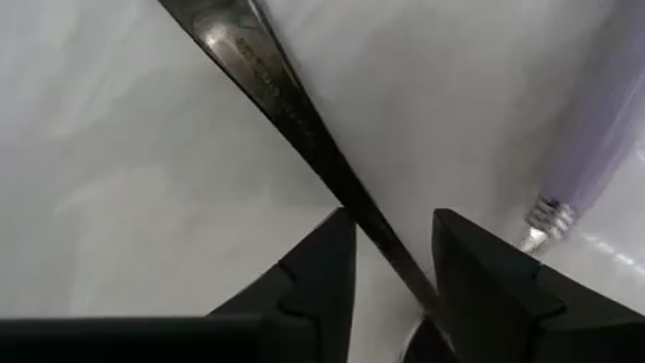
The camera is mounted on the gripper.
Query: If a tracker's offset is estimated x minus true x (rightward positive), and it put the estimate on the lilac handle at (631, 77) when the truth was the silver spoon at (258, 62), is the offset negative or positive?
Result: Positive
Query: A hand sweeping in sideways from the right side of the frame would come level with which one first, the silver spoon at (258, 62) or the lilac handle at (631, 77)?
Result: The lilac handle
